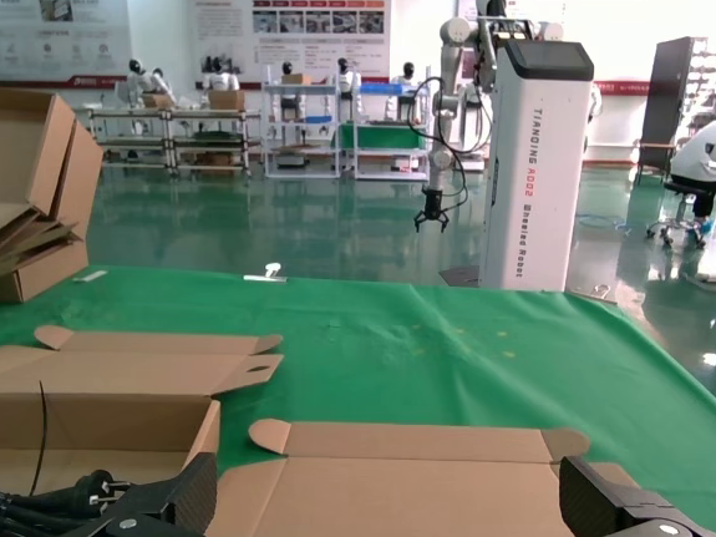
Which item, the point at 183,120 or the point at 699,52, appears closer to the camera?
the point at 699,52

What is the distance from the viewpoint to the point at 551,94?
1499 mm

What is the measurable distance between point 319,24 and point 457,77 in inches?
176.59

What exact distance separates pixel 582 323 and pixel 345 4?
19.308 feet

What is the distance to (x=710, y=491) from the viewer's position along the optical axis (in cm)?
39.5

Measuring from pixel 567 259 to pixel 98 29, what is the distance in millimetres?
6273

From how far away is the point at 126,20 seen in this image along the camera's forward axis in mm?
5758

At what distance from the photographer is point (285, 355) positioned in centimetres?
60.2

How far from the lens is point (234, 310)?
723 mm

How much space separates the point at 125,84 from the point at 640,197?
19.114 ft

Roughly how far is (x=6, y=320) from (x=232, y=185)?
4.91 meters

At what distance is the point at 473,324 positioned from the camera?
27.24 inches

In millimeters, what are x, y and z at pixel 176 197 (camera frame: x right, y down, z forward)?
(-1758, -688, 4763)

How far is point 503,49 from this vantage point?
65.22 inches

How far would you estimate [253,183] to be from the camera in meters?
5.49

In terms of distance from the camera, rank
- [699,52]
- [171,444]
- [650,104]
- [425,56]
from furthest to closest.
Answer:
[425,56] > [650,104] > [699,52] > [171,444]

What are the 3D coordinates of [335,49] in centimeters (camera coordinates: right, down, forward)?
(-26.5, -260.7, 578.4)

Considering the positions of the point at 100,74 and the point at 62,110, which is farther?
the point at 100,74

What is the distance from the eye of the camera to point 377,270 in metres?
2.98

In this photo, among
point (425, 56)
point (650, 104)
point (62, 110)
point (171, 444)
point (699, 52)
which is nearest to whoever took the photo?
point (171, 444)

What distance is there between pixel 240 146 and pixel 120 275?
5.17 m

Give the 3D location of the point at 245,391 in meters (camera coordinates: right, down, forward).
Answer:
(-0.120, 0.133, 0.529)

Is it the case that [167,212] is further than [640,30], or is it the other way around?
[640,30]
